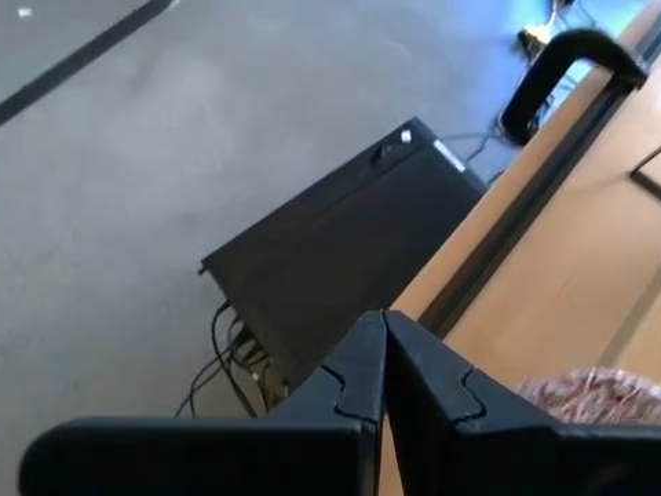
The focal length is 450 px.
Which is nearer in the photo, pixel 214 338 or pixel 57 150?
pixel 214 338

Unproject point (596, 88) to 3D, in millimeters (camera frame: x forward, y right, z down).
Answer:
(368, 224, -134)

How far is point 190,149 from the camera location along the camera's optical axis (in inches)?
52.11

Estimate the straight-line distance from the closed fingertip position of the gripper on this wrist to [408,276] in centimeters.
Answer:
58.4

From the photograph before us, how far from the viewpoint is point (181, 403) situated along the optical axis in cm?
106.6

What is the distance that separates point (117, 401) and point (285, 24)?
1.269 metres

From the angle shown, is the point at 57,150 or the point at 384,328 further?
the point at 57,150

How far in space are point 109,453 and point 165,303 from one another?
3.921 feet

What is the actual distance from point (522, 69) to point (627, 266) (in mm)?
1390

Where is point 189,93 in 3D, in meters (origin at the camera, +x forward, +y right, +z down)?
(1.395, -0.439, -0.482)

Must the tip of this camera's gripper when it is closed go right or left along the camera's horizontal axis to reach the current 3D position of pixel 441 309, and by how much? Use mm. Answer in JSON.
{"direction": "right", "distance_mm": 63}

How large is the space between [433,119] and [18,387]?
1343 millimetres

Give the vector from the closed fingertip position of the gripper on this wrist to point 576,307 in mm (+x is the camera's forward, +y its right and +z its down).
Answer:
(203, 163, 23)

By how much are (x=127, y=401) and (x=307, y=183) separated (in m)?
0.733

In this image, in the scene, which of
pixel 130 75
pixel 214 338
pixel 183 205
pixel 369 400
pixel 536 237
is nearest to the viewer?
pixel 369 400

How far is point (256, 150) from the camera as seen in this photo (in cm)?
133.3

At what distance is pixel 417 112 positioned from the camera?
1.410 meters

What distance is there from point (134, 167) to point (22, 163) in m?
0.311

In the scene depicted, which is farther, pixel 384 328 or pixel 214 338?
pixel 214 338

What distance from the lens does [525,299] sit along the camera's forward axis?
0.312 metres

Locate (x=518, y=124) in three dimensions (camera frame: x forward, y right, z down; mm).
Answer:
(459, 195, -128)

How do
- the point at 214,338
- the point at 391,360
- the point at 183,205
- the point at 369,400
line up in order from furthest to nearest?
the point at 183,205, the point at 214,338, the point at 391,360, the point at 369,400

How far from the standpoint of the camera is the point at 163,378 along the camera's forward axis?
108.6 centimetres

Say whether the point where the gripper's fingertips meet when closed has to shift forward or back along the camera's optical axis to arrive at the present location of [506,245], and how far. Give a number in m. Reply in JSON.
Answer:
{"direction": "forward", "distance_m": 0.206}

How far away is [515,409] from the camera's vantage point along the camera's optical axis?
6.0 cm

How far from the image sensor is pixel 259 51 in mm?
1470

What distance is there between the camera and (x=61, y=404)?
1054 mm
